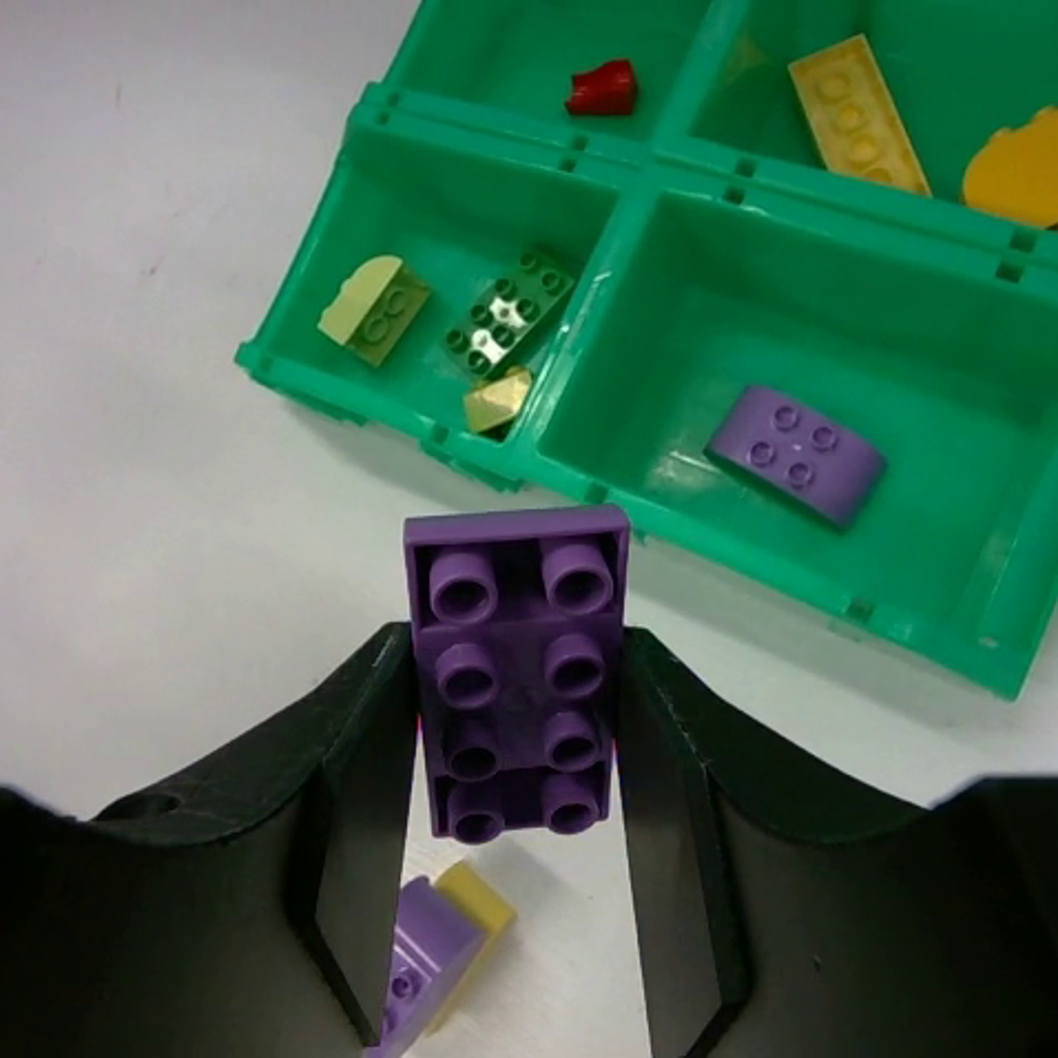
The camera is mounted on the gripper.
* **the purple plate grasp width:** 3.0 cm
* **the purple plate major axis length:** 5.8 cm
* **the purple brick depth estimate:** 12.9 cm
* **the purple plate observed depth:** 32.5 cm
